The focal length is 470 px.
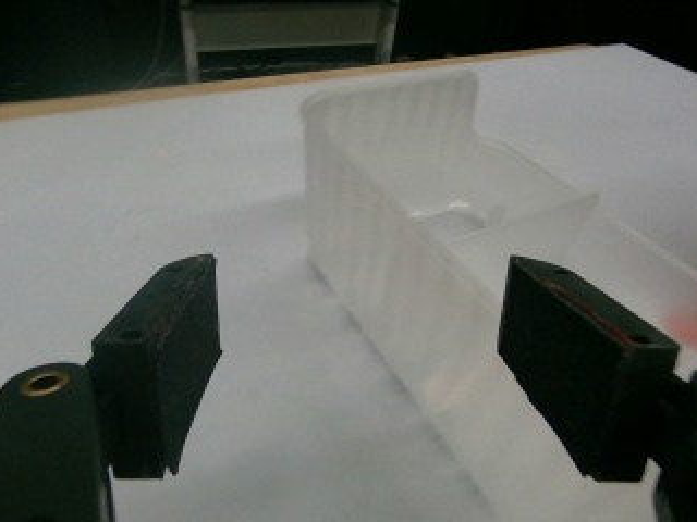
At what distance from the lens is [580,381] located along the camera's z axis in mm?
80

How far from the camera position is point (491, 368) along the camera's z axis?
0.16 m

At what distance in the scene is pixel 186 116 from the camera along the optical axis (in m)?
0.39

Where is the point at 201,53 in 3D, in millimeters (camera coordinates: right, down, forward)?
(-498, -704, 1554)

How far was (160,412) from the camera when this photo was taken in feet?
0.23

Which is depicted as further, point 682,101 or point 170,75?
point 170,75

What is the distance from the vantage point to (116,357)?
0.07 metres

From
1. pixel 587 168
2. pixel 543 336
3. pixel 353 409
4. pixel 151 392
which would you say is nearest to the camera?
pixel 151 392

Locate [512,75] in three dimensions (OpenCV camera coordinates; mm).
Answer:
(182, -208, 539)

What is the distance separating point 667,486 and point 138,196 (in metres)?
0.30

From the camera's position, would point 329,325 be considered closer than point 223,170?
Yes

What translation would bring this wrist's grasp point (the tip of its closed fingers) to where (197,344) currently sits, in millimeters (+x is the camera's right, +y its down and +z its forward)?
(-30, 9, -28)

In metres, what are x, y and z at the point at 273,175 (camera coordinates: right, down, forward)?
(-0.055, -0.062, 0.338)

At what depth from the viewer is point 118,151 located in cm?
33.7

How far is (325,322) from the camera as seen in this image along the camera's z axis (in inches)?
9.63

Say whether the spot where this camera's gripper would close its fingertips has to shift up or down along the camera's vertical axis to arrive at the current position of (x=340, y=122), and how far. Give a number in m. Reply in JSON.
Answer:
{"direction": "up", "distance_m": 0.079}

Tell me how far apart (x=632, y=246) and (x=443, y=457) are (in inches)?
5.64

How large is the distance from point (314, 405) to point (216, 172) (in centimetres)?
19.3

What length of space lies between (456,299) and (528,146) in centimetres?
30.0

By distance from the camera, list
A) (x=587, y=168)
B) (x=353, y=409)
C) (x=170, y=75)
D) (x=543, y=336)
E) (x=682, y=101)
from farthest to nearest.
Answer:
(x=170, y=75) > (x=682, y=101) > (x=587, y=168) > (x=353, y=409) > (x=543, y=336)

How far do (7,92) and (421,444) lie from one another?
192.0cm

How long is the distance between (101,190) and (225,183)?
82mm

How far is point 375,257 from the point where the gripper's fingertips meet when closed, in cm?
8.9

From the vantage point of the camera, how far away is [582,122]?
0.46 metres

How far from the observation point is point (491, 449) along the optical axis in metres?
0.17

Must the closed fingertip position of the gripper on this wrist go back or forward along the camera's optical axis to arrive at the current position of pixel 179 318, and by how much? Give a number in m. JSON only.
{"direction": "back", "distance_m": 0.036}

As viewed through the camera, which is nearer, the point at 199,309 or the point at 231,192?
the point at 199,309
